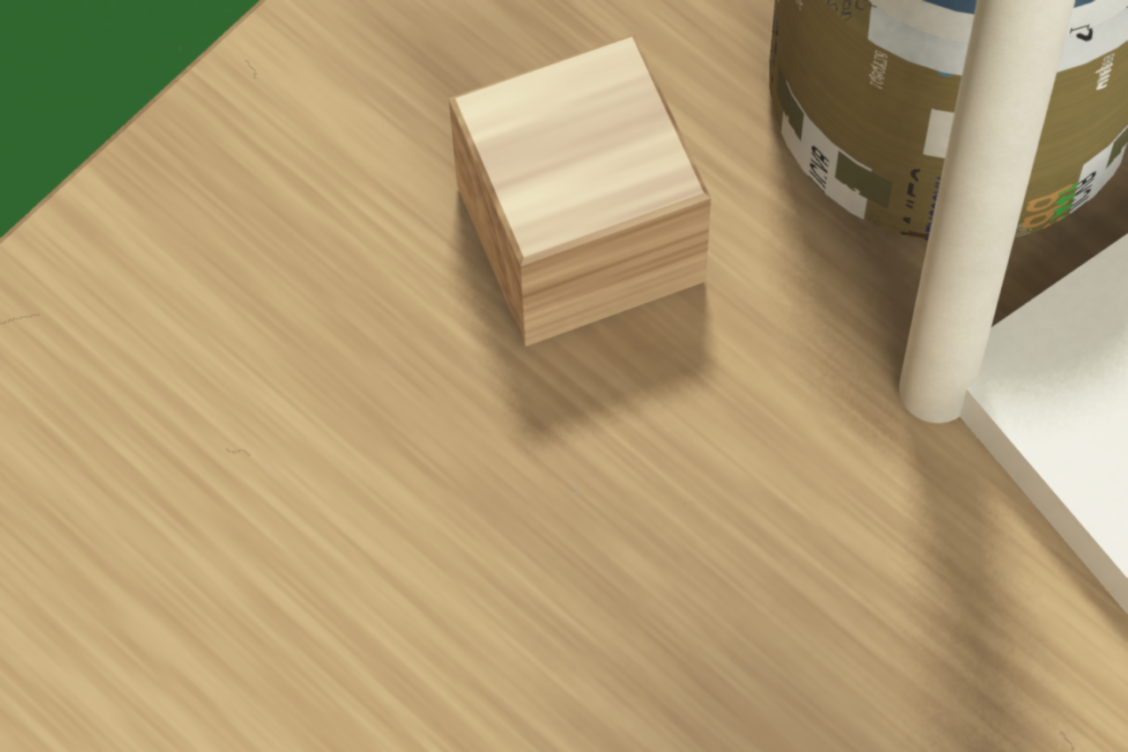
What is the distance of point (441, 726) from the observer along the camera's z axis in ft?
2.161

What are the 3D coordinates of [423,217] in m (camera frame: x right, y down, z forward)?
(-0.031, -0.035, 0.706)

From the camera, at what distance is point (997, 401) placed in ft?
2.197

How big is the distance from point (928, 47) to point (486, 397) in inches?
5.00

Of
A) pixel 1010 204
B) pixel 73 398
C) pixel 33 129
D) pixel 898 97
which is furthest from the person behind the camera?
pixel 33 129

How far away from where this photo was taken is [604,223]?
65.8cm

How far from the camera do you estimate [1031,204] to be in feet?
2.238

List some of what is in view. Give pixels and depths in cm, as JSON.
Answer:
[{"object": "block", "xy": [581, 188], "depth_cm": 66.1}]

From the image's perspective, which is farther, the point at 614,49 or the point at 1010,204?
the point at 614,49

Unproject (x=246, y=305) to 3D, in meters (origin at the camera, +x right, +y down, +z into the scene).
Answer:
(-0.069, -0.015, 0.698)

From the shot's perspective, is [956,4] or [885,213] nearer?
[956,4]

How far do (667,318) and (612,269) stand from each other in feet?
0.088

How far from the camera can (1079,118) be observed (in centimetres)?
65.2

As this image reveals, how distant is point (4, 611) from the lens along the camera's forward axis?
2.199 feet

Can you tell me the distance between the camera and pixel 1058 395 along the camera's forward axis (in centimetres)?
67.0

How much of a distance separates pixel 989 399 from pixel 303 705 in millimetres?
156

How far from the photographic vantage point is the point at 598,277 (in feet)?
2.214

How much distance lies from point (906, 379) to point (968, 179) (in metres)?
0.099
